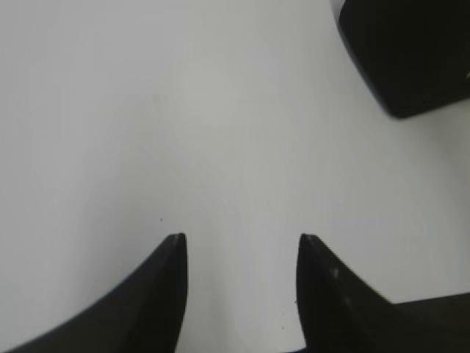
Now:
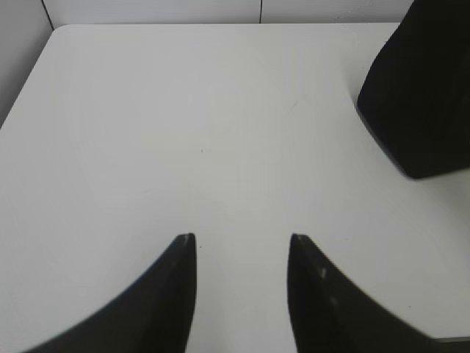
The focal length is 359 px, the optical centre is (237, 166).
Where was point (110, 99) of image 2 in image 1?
[26, 55]
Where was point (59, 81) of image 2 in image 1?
out of view
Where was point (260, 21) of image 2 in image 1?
out of view
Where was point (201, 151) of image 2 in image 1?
[146, 121]
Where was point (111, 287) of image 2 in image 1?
[49, 310]
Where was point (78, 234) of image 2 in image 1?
[2, 245]
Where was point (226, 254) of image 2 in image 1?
hidden
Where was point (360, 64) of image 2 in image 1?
out of view
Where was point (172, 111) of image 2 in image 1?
[106, 67]
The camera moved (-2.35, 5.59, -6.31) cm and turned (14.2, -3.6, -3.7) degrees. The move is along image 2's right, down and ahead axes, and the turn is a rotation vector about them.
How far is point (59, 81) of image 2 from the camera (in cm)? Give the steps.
In image 1: out of view, so can't triangulate
Depth by eye: about 48.9 cm
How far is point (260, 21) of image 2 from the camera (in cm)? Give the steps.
In image 1: out of view, so can't triangulate
Depth by eye: about 64.1 cm
